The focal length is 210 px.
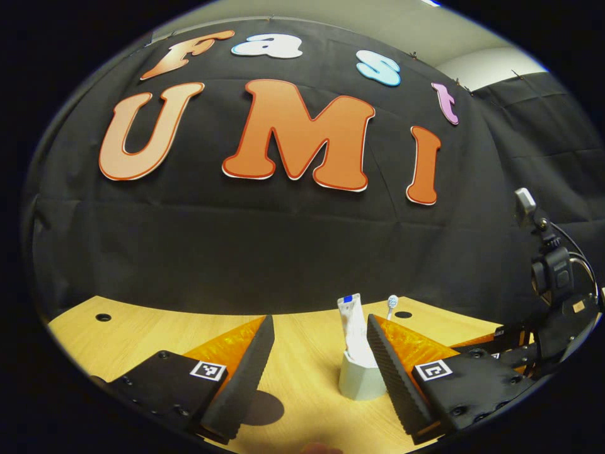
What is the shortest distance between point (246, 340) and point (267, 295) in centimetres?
39.4

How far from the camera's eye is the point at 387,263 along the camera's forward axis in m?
0.56

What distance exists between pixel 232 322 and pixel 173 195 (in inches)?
14.72

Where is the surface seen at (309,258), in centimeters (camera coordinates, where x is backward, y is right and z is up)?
(-49.3, 1.7, -9.0)

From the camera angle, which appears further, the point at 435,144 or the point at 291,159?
the point at 435,144

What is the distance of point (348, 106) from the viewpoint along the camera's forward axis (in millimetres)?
441

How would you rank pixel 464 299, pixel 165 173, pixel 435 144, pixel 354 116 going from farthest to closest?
pixel 464 299
pixel 435 144
pixel 354 116
pixel 165 173

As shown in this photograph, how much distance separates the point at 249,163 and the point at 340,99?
317 mm

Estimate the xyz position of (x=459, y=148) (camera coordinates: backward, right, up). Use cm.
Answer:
(-58.9, 65.2, 38.7)

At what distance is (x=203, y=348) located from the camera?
0.09 metres

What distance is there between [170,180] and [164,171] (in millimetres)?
33

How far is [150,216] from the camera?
372 mm

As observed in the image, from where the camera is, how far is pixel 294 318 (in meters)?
0.49

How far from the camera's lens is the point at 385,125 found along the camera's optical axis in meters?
0.48

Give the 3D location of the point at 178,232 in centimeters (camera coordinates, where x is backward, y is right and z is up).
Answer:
(-39.8, -28.9, -1.4)

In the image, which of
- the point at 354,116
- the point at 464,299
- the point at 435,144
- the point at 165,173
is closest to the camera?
the point at 165,173

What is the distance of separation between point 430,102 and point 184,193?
0.91 m

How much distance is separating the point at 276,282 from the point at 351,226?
25.3cm

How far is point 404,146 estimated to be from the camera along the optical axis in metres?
0.52

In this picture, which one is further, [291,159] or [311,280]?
[311,280]

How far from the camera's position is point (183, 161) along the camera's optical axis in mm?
374

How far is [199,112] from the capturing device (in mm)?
357

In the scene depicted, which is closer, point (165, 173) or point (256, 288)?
point (165, 173)
